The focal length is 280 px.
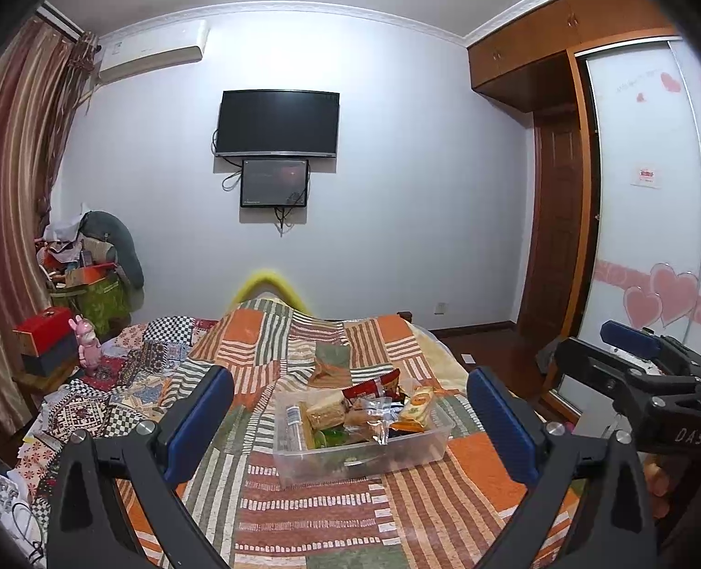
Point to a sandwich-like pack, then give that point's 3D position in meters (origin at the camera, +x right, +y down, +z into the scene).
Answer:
[326, 413], at (-0.035, 0.190, 0.384)

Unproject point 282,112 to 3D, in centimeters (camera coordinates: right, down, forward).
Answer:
(-40.3, -101.7, 141.7)

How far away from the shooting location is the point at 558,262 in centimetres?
176.6

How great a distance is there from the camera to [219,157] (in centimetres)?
145.6

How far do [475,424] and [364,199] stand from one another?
1538 mm

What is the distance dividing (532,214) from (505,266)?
0.528 m

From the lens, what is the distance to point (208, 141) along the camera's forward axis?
1406 mm

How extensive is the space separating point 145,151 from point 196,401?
1.958m

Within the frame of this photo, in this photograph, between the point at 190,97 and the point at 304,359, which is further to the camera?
the point at 190,97

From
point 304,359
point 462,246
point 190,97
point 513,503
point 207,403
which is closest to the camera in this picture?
point 207,403

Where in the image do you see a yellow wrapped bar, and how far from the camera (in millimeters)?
(416, 404), 384 millimeters

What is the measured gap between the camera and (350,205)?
1.734 meters

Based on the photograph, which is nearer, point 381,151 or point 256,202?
point 256,202

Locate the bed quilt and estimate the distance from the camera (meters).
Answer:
(305, 519), 0.256 meters

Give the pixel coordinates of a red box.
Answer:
(43,335)

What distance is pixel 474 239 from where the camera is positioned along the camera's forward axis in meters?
2.019

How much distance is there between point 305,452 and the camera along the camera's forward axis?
309mm

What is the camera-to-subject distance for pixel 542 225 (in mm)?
1919

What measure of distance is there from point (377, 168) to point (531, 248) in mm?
1489

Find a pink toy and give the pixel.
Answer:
(89,344)

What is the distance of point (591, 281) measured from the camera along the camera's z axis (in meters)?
1.019

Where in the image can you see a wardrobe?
(646, 197)

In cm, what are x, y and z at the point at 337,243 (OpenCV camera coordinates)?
(-8.4, -25.9, 177.9)
